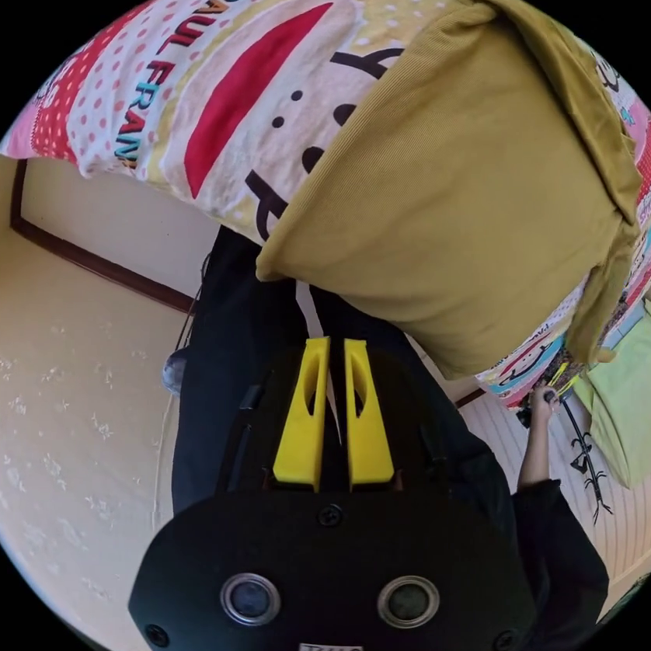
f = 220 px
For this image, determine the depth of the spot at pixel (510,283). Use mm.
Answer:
approx. 240 mm
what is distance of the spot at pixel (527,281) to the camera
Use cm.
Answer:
approx. 24.1 cm
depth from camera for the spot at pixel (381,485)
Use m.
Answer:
approx. 0.056 m
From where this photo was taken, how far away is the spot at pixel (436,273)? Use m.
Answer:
approx. 0.221 m
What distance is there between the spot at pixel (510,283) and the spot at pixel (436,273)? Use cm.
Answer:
approx. 13.8 cm
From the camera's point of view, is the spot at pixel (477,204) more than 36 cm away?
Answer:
no
